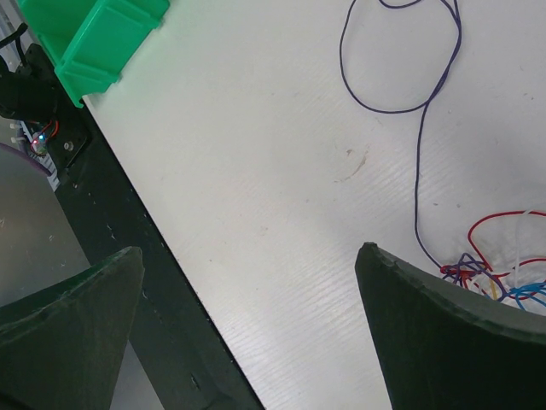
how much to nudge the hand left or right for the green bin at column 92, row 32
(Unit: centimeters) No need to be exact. 17cm to the left.
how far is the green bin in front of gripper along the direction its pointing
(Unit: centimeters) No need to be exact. ~31cm.
